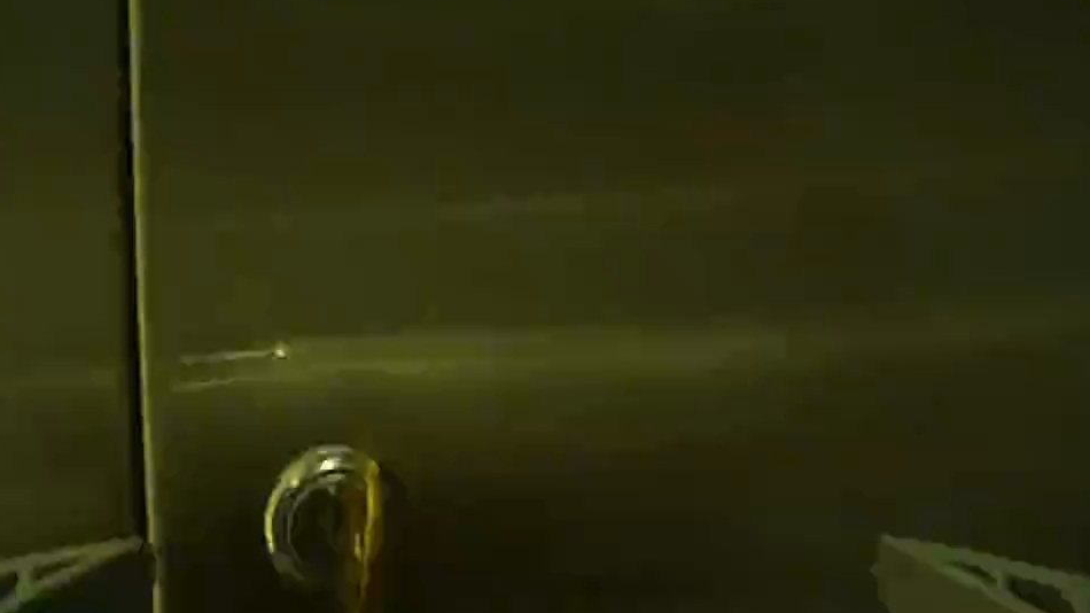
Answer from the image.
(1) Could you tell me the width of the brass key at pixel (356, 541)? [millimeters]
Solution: 18 millimeters.
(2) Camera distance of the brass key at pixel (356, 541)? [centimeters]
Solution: 16.3 centimeters.
